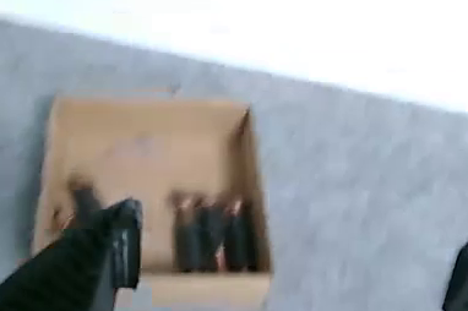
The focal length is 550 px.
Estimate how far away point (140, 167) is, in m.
0.45
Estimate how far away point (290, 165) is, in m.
0.47
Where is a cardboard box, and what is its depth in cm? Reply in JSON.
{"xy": [142, 148], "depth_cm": 46.2}
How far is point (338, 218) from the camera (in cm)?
43.9
